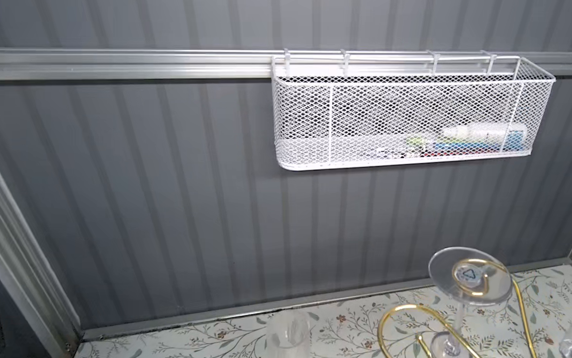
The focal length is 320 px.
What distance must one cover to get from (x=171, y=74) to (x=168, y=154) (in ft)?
0.408

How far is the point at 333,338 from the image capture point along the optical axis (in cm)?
60.6

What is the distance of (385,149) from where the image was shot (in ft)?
1.478

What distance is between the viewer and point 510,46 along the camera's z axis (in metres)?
0.512

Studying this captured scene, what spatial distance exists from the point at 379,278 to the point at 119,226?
1.772 feet

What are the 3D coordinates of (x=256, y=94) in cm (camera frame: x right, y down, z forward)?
(-4.1, -11.8, 51.9)

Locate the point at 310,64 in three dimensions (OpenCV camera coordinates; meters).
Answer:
(0.040, -0.154, 0.484)

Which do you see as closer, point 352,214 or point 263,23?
point 263,23

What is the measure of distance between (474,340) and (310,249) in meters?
0.365

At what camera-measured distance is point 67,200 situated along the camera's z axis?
0.572 metres

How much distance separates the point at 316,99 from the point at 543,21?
1.391 feet

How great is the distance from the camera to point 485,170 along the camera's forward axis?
0.619 meters

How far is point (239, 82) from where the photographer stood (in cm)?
50.9

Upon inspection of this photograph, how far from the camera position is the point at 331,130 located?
415 mm

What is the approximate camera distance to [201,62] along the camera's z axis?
0.478 metres

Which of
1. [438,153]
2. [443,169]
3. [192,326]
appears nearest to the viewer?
[438,153]

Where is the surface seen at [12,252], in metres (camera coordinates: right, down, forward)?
(-0.428, 0.112, 0.572)

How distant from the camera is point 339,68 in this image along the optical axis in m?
0.488

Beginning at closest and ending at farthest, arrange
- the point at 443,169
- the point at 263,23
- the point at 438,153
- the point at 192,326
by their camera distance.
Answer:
1. the point at 438,153
2. the point at 263,23
3. the point at 443,169
4. the point at 192,326

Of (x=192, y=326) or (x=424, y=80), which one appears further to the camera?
(x=192, y=326)

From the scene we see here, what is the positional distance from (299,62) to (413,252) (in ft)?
1.552

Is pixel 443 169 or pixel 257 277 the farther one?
pixel 257 277

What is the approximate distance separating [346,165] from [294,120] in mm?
90
